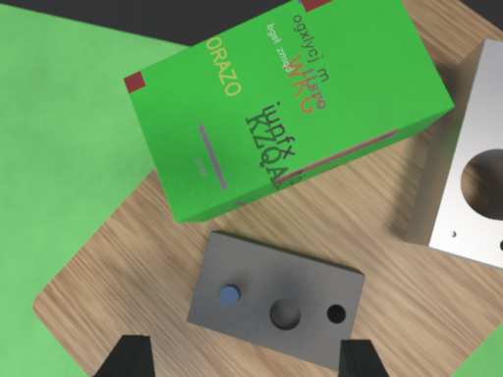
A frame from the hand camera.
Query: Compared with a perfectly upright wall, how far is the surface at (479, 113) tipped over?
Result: approximately 90 deg
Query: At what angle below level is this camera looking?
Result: approximately 81 deg
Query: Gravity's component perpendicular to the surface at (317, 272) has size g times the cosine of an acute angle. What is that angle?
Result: approximately 0 deg
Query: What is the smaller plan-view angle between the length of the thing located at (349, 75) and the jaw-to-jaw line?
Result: approximately 22 deg
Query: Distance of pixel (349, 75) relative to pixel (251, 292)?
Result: approximately 15 centimetres
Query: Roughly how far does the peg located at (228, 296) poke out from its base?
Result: approximately 1 centimetre
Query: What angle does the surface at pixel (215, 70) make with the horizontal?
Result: approximately 0 deg
